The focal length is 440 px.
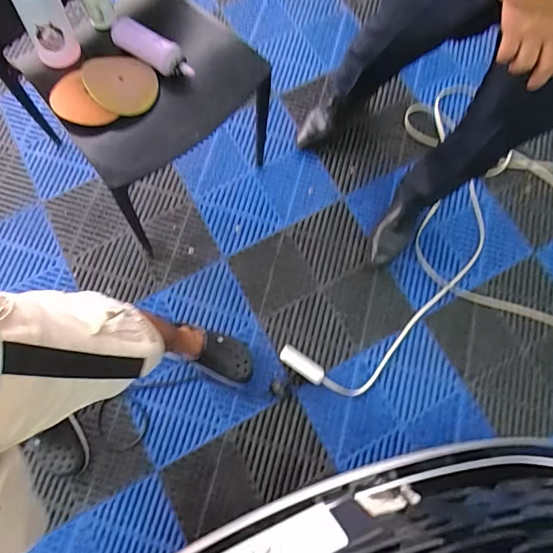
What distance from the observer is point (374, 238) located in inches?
51.91

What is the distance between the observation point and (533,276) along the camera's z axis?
135.6cm

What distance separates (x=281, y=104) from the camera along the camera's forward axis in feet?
4.674

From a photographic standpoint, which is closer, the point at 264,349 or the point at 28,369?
the point at 28,369

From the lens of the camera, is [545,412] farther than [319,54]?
No

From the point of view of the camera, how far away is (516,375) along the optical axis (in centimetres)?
130.3

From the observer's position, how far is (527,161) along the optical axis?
55.96 inches

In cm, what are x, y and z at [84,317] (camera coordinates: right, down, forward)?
(-26.0, 5.5, 58.6)

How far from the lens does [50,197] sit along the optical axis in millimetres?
1270

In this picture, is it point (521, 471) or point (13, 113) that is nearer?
point (521, 471)

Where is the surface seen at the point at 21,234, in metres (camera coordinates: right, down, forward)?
(-0.745, -0.123, 1.221)

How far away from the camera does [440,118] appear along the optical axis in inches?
56.88

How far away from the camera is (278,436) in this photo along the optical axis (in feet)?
3.939

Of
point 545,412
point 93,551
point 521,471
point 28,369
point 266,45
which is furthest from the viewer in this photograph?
point 266,45

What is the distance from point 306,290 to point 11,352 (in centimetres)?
90.3

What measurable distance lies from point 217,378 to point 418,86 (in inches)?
43.96

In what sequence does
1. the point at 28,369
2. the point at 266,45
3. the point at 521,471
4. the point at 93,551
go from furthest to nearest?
1. the point at 266,45
2. the point at 93,551
3. the point at 521,471
4. the point at 28,369

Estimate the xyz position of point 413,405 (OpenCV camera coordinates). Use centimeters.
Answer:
(35.1, 32.7, 125.4)

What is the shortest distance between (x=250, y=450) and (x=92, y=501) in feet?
1.326

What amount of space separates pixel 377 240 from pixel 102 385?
91.8cm

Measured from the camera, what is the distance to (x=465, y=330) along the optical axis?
1.310 metres

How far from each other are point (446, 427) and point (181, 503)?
69.9 centimetres

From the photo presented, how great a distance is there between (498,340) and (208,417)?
2.658ft
